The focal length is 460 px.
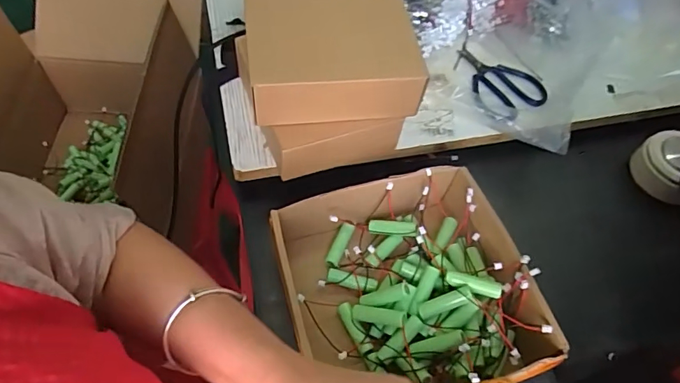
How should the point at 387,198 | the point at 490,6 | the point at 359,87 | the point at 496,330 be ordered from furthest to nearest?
the point at 490,6 → the point at 387,198 → the point at 359,87 → the point at 496,330

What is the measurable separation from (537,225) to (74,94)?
835 millimetres

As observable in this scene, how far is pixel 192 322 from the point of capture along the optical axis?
0.296m

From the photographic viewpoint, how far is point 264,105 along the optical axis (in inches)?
16.80

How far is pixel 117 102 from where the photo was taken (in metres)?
0.895

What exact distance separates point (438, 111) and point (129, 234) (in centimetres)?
36.5

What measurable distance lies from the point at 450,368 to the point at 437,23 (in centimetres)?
39.4

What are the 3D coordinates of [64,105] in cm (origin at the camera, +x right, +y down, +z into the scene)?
(-52.2, -16.3, 88.1)

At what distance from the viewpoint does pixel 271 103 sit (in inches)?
16.78

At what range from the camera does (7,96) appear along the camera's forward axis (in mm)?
816

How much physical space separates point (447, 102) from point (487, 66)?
0.090m

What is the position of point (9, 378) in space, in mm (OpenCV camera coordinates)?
(-139, 79, 192)

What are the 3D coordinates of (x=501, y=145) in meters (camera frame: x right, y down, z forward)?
(0.195, -0.055, 0.562)

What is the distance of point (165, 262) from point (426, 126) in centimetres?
32.6

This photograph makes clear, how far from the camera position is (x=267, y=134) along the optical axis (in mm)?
504

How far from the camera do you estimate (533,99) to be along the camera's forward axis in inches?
22.36

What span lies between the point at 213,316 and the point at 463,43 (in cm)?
49.6

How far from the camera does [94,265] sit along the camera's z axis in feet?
0.997

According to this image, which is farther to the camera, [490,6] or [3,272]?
[490,6]

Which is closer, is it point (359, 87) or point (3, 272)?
point (3, 272)

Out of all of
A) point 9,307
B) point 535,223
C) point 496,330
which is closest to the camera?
point 9,307

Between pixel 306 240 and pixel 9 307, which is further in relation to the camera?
pixel 306 240

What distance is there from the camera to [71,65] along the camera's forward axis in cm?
83.1
